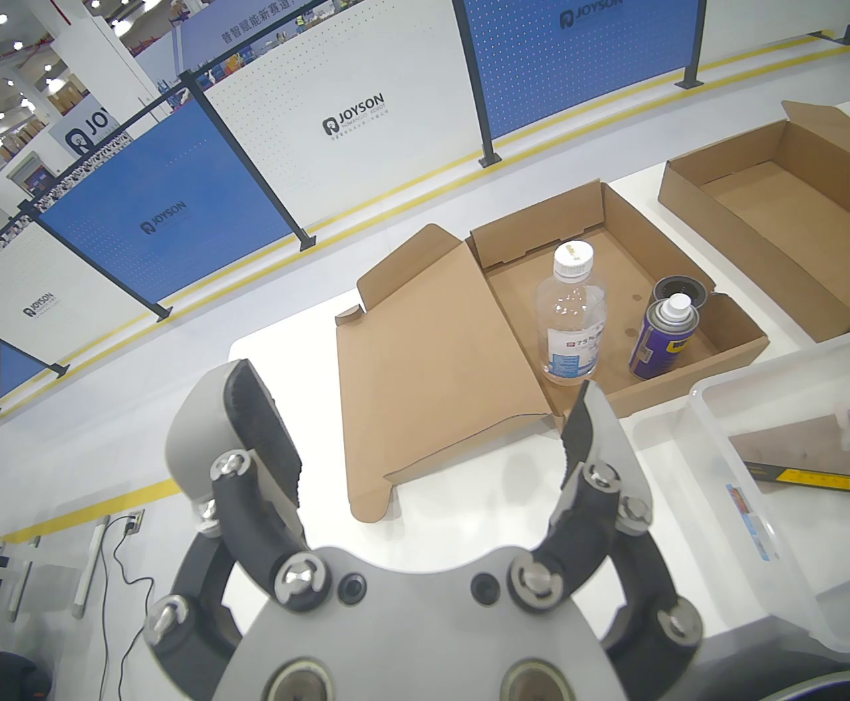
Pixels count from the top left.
[INFO] object width the bottle (centimetres): 6.2
[INFO] Euclidean the open cardboard box at pixel (425,346)–the bin at pixel (724,465) (centimetres): 32.7
[INFO] camera range to the bin (centimetres): 22.6
